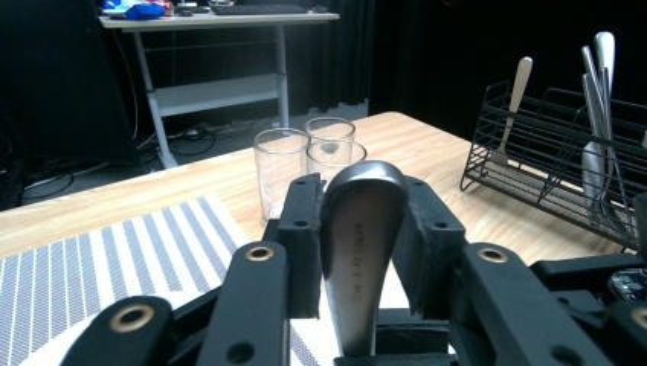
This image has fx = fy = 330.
<question>What distance is pixel (353, 110) from the camera at? A rough figure will do. Answer in a sentence.</question>
<answer>The depth at pixel (353, 110) is 2.6 m.</answer>
<question>Which has the larger distance to the camera, pixel (420, 279) or pixel (92, 148)? Answer in a sentence.</question>
<answer>Checking pixel (420, 279) against pixel (92, 148), the farther from the camera turns out to be pixel (92, 148).</answer>
<question>Which one is deeper in the image, pixel (392, 99) or pixel (530, 170)? Answer in a sentence.</question>
<answer>Comparing how far pixel (530, 170) and pixel (392, 99) are from the camera, the farther is pixel (392, 99).</answer>
<question>So how far away from us is pixel (511, 217) in this picture? A rough figure will do. Answer in a sentence.</question>
<answer>From the viewpoint of this photo, pixel (511, 217) is 0.4 m away.</answer>
<question>Give me the range from the camera to pixel (418, 102). A rough figure will do. Answer in a sentence.</question>
<answer>The distance between the camera and pixel (418, 102) comes out to 1.6 m.</answer>
<question>Distance from pixel (392, 99) to pixel (511, 217)? A rough figure will do. Answer in a sentence.</question>
<answer>Taking depth into account, pixel (511, 217) and pixel (392, 99) are 1.3 m apart.</answer>
<question>Could you work out the distance between pixel (92, 148) and pixel (353, 110)? A rough figure will do. Answer in a sentence.</question>
<answer>Pixel (92, 148) and pixel (353, 110) are 1.7 m apart.</answer>
<question>Distance from pixel (418, 102) to pixel (420, 279)? A rough figure will do. Answer in a sentence.</question>
<answer>The estimated distance from pixel (418, 102) to pixel (420, 279) is 1.7 m.</answer>
